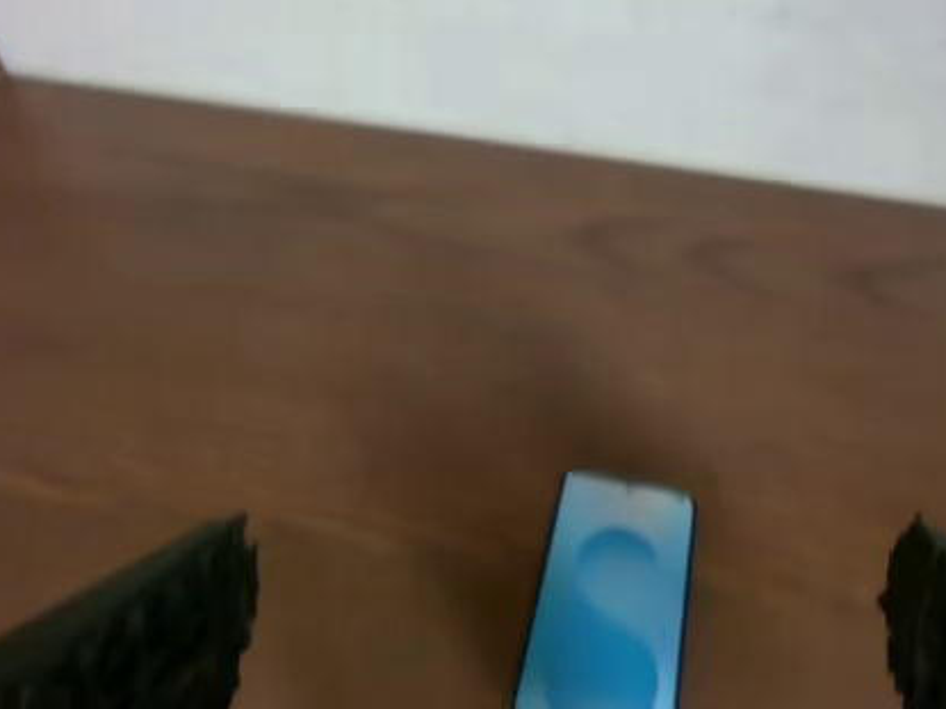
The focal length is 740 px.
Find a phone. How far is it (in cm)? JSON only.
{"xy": [612, 616], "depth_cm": 36.4}
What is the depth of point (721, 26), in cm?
52.4
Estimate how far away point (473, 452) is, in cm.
43.0
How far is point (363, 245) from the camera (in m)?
0.53
